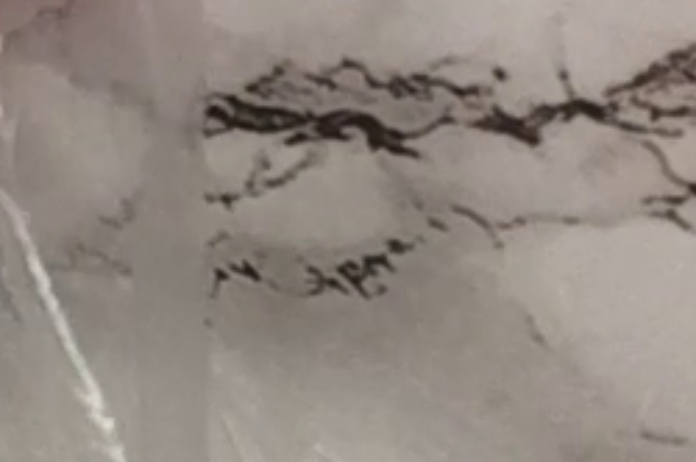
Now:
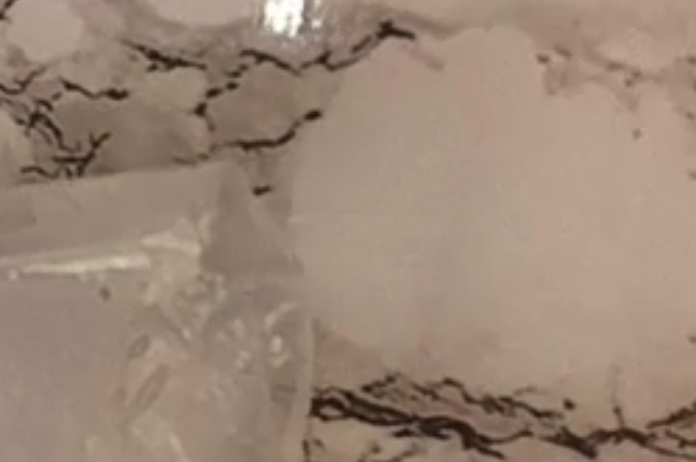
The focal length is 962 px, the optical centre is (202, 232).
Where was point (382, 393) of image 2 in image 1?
[270, 91]
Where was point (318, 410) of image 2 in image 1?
[198, 123]
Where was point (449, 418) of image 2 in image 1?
[350, 112]
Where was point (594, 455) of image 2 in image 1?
[537, 140]
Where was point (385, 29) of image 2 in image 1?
out of view
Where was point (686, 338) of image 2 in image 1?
out of view
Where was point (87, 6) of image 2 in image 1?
out of view
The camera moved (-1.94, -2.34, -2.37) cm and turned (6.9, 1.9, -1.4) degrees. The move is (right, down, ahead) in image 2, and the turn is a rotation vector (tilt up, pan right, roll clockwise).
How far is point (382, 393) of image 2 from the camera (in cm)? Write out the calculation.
In image 1: (270, 91)
Lens distortion: small
Without the rotation = (270, 91) rotated by (-6.9, -1.9, 1.4) degrees = (239, 209)
Disparity in y = 209 − 393 = -184 px
Pixels from centre = 209 − 232 = -23 px
Depth = (focal length × move down − pixels from centre × move ahead) / disparity = (962 × (-2.34) − (-23) × (-2.37)) / (-184) = (-2251.08 − 54.51) / (-184) = -2305.59 / (-184) = 12.5 cm
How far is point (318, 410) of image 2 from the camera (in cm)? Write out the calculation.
In image 1: (198, 123)
Lens distortion: small
Without the rotation = (198, 123) rotated by (-6.9, -1.9, 1.4) degrees = (167, 239)
Disparity in y = 239 − 410 = -171 px
Pixels from centre = 239 − 232 = 7 px
Depth = (focal length × move down − pixels from centre × move ahead) / disparity = (962 × (-2.34) − 7 × (-2.37)) / (-171) = (-2251.08 − (-16.59)) / (-171) = -2234.49 / (-171) = 13.1 cm
